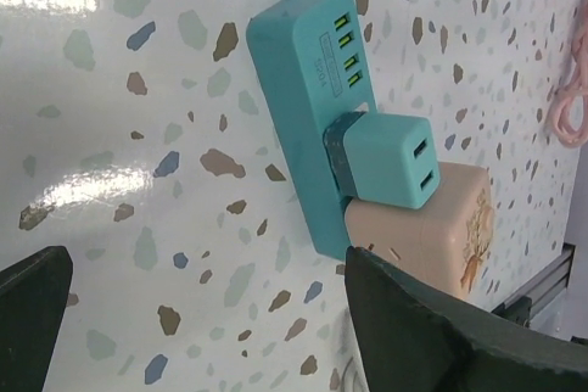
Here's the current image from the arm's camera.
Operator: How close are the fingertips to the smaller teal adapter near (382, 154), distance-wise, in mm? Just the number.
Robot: 107
